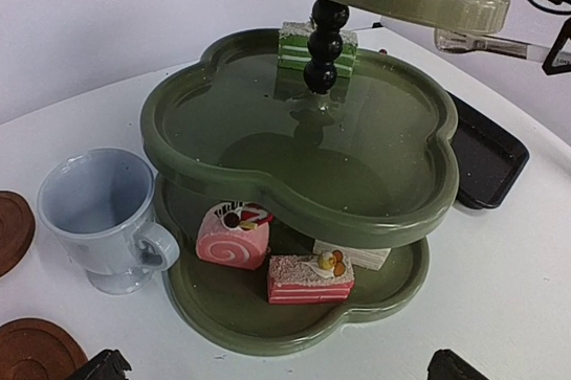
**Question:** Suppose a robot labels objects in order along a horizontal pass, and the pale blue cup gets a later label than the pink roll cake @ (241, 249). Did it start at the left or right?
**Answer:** Right

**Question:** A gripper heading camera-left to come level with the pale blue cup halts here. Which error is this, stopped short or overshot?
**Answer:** Stopped short

